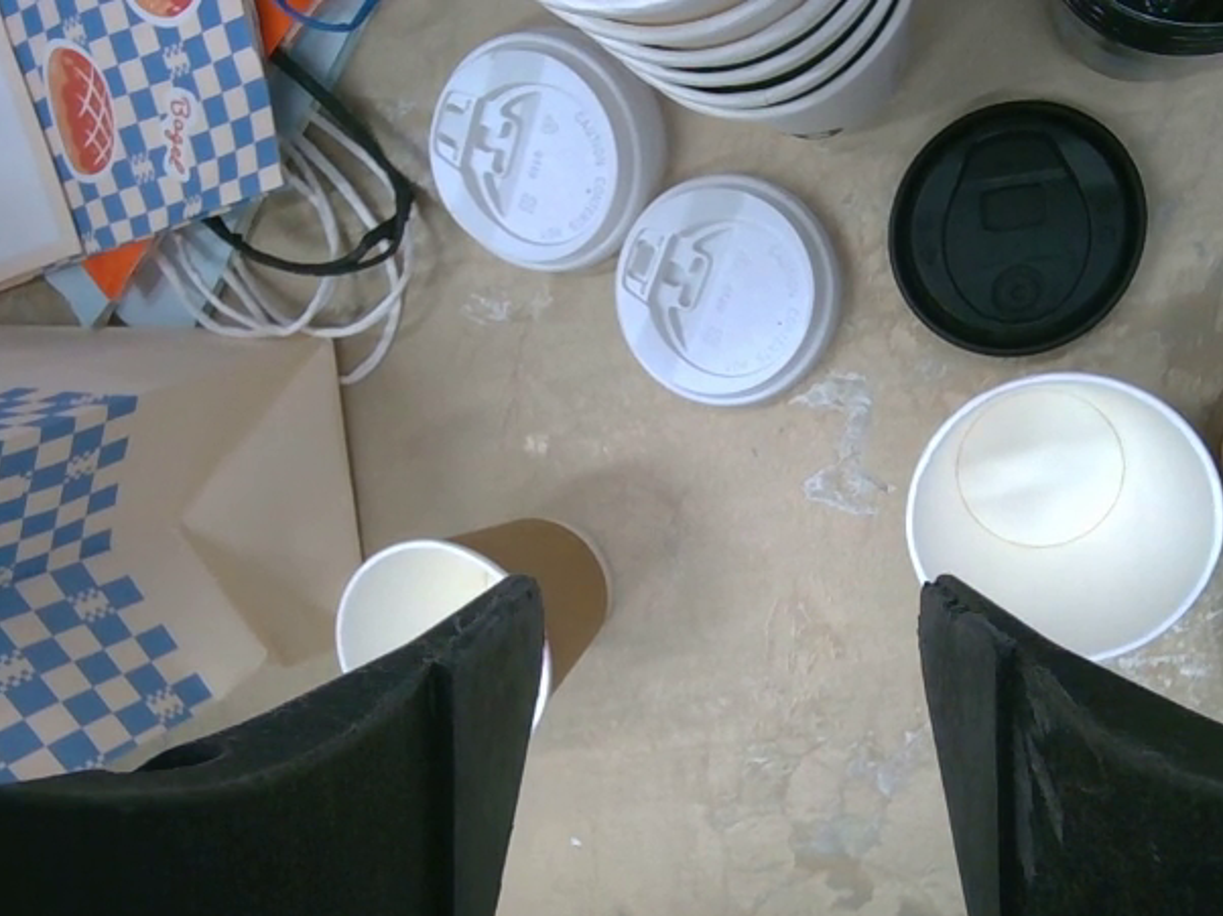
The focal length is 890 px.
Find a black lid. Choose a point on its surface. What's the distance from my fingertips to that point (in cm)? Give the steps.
Where the fingertips would meet: pixel (729, 592), depth: about 15.0 cm
Black lid: pixel (1018, 212), depth: about 30.3 cm
Forward = object depth - fingertip depth = 30.3 - 15.0 = 15.3 cm
Right of the fingertips: about 9.8 cm
Down from the fingertips: about -11.5 cm
Total distance = sqrt(forward^2 + right^2 + down^2) = sqrt(15.3^2 + 9.8^2 + (-11.5)^2) = 21.5 cm
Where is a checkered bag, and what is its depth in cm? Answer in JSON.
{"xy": [145, 82], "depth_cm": 37.2}
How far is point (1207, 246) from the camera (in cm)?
31.3
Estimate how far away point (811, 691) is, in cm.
38.9
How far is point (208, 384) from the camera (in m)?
0.34
